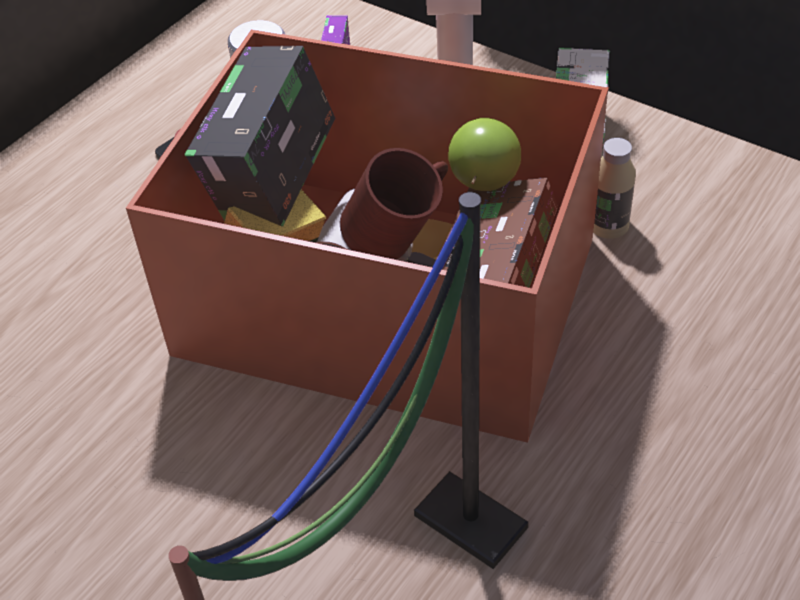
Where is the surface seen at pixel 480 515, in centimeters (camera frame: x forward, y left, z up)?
(111.7, -7.6, -20.3)

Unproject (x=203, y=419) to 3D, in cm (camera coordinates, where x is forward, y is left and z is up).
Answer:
(122.7, 20.3, -12.4)

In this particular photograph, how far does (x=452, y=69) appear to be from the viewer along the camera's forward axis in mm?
1256

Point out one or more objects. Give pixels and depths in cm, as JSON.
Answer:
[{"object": "mug", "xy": [400, 193], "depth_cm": 124.2}]

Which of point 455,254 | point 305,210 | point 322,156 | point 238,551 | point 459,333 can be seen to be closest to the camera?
point 238,551

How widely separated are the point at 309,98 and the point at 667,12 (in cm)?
69.7

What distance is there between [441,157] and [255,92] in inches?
10.61

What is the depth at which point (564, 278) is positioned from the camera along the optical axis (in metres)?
1.195

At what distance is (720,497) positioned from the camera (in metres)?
1.135

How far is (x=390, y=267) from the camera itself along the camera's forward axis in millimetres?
1063

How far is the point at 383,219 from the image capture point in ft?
3.792

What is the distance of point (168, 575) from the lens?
1106 mm

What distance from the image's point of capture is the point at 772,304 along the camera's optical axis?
1297mm

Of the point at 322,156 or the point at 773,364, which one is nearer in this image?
the point at 773,364

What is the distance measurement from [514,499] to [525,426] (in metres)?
0.074

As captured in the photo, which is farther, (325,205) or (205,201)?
(325,205)

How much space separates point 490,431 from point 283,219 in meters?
0.298

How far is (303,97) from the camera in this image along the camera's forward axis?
1199 millimetres
